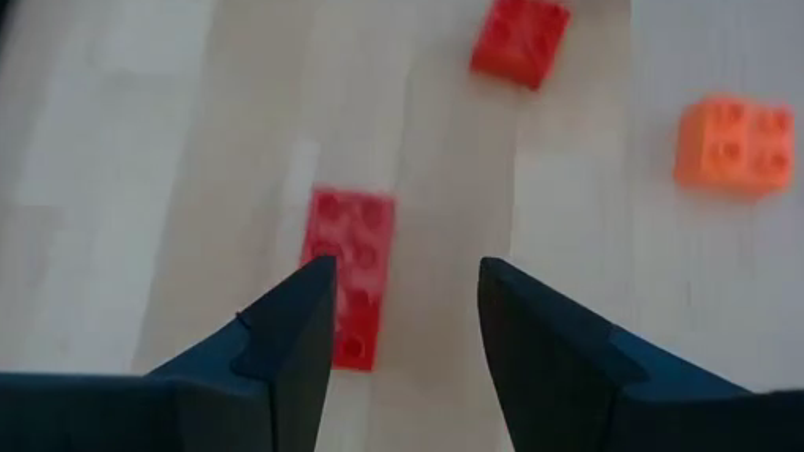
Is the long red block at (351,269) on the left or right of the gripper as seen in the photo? left
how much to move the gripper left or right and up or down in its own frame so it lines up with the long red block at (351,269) 1.2 cm left and 3.4 cm down
